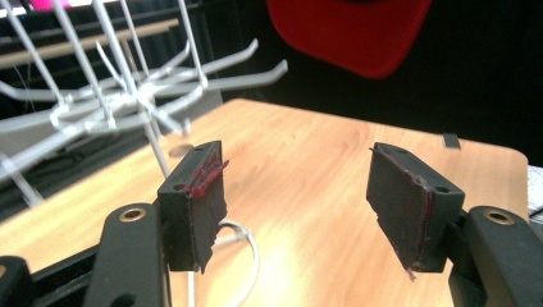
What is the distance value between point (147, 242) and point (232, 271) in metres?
0.258

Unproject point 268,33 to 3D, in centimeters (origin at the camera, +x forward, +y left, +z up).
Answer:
(148.2, 1.1, 64.1)

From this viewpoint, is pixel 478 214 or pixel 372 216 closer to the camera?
pixel 478 214

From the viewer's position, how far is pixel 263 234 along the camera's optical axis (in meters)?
0.333

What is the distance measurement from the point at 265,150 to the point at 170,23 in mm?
1024

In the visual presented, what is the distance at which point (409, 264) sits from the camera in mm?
79

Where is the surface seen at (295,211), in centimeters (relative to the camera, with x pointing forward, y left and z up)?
(36.0, -3.2, -7.6)

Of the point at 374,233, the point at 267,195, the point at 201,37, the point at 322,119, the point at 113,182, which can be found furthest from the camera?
the point at 201,37

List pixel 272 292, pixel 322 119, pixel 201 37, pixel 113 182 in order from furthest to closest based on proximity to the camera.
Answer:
pixel 201 37, pixel 322 119, pixel 113 182, pixel 272 292

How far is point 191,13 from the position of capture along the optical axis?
1252 mm

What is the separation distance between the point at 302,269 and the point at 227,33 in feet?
4.696

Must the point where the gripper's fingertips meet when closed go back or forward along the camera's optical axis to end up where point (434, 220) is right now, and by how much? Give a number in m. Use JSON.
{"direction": "back", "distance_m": 0.041}

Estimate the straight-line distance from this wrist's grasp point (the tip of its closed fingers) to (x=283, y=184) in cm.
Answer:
29.9

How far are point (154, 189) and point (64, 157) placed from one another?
71.96 inches

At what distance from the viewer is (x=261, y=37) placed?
1512 mm

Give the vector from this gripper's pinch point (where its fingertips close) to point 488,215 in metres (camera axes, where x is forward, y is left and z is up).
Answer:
(-0.047, -0.041, -0.008)

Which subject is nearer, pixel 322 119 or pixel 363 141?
pixel 363 141

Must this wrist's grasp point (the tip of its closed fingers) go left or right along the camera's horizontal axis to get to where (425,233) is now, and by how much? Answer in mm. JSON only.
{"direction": "right", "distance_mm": 30}

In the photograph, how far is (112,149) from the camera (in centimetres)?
186.0

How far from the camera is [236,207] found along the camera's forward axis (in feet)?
1.242

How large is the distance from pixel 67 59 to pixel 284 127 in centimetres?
180.1

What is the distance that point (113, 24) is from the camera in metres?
1.030

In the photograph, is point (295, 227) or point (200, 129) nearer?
point (295, 227)

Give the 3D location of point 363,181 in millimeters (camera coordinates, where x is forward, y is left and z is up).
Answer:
(397, -133, -40)

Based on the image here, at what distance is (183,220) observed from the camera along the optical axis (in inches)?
2.82

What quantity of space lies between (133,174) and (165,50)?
207.6cm

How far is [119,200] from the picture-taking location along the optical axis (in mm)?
420
